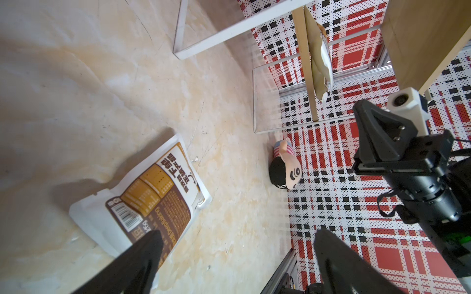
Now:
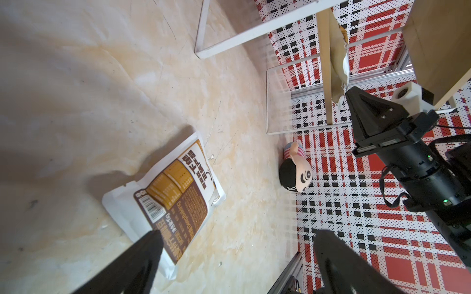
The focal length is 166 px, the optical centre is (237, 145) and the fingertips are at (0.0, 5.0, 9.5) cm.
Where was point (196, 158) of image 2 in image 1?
[176, 161]
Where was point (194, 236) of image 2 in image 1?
[177, 241]
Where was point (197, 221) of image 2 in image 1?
[179, 226]
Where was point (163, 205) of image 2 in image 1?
[139, 213]
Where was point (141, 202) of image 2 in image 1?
[114, 210]
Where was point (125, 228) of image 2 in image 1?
[97, 239]
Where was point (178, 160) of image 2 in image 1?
[156, 164]
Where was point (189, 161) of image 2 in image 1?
[169, 165]
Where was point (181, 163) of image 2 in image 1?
[160, 167]
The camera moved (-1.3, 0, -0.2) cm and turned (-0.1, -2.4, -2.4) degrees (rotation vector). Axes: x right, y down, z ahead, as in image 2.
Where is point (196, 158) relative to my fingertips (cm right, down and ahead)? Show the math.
Match in image 1: (176, 161)
Lens distortion: small
Without the rotation = (176, 161) rotated by (0.1, 2.4, 2.4) degrees = (183, 158)
Parallax in x = 183 - 196 = -13 px
Pixels from centre = 183 - 237 = -54 px
Depth = (focal length · move right - pixels from centre · move ahead) / parallax = (166 · (-1.3) - (-54) · (-0.2)) / (-13) = (-215.8 - 10.8) / (-13) = -226.6 / (-13) = 17.4 cm
Right of the camera = (x - centre x) · depth / focal length = (196 - 237) · 17.4 / 166 = -4.3 cm
Down from the camera = (y - centre y) · depth / focal length = (158 - 145) · 17.4 / 166 = 1.4 cm
From the fingertips = (right, down, depth) - fingertips = (-4.3, 1.4, 17.4) - (0.0, 5.0, 9.5) = (-4.3, -3.6, 7.9) cm
Would closing now pinch that exact spot? no
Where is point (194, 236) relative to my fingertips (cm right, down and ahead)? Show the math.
Match in image 1: (177, 241)
Lens distortion: small
Without the rotation = (177, 241) rotated by (0.1, 2.4, 2.4) degrees = (181, 237)
Parallax in x = 181 - 194 = -13 px
Pixels from centre = 181 - 237 = -56 px
Depth = (focal length · move right - pixels from centre · move ahead) / parallax = (166 · (-1.3) - (-56) · (-0.2)) / (-13) = (-215.8 - 11.2) / (-13) = -227 / (-13) = 17.5 cm
Right of the camera ≈ -4.6 cm
Down from the camera ≈ 9.0 cm
From the fingertips = (right, down, depth) - fingertips = (-4.6, 9.0, 17.5) - (0.0, 5.0, 9.5) = (-4.6, 4.0, 8.0) cm
Would closing now pinch that exact spot? no
